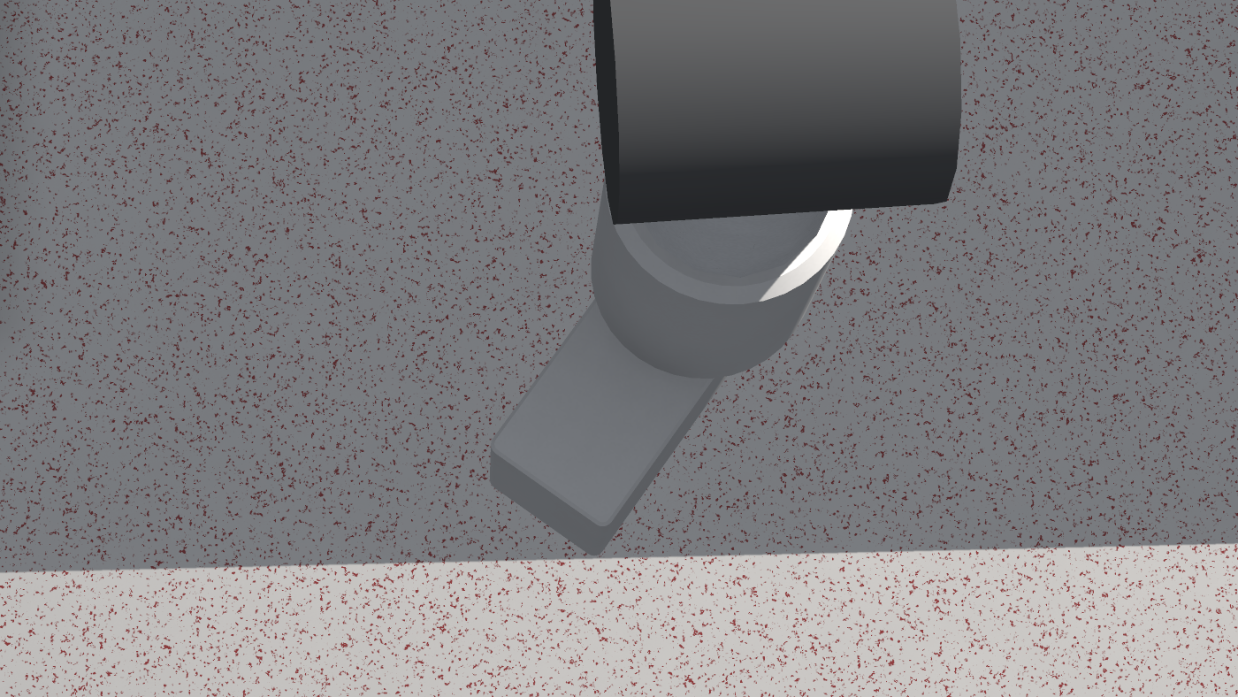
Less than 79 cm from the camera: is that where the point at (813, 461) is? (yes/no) no
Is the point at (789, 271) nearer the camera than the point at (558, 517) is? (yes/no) yes
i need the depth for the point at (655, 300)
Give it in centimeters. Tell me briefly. In camera coordinates, the point at (655, 300) has a depth of 55.0 cm.
